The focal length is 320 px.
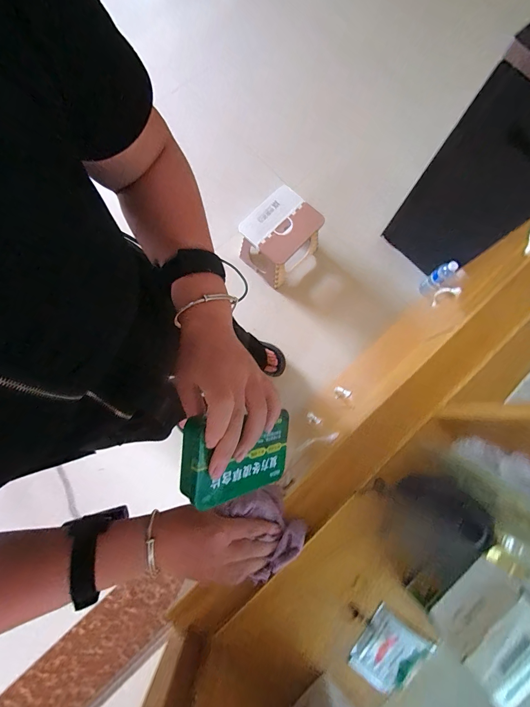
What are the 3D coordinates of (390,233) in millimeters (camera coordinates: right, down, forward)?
(591, -563, 1487)

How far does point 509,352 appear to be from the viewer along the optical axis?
456 mm

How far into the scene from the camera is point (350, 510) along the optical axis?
0.389 metres

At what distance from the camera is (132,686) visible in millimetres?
1399

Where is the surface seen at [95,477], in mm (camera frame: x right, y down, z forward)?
(-673, 491, 1259)

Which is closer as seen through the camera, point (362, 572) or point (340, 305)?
point (362, 572)

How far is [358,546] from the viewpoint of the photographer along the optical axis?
0.380 meters

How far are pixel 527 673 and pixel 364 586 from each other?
0.147 metres

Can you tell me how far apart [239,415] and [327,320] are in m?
1.313

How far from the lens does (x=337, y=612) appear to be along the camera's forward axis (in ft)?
1.201

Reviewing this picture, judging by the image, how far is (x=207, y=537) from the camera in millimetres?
347

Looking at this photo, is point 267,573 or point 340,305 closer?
point 267,573

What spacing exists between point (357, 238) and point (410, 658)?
157.4 cm

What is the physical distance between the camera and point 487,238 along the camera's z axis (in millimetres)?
1129

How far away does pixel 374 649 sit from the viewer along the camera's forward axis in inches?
14.07

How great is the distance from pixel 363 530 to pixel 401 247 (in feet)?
4.578

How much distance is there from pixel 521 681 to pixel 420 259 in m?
1.430

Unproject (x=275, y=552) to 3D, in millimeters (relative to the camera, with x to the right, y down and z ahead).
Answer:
(12, 234, 373)

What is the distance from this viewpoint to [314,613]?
0.370 meters

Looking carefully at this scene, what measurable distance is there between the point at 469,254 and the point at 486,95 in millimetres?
492

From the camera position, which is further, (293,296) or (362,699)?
(293,296)

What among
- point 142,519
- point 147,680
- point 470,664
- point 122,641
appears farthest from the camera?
point 147,680

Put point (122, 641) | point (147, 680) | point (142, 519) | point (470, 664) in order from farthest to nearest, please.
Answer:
point (147, 680) > point (122, 641) > point (142, 519) > point (470, 664)
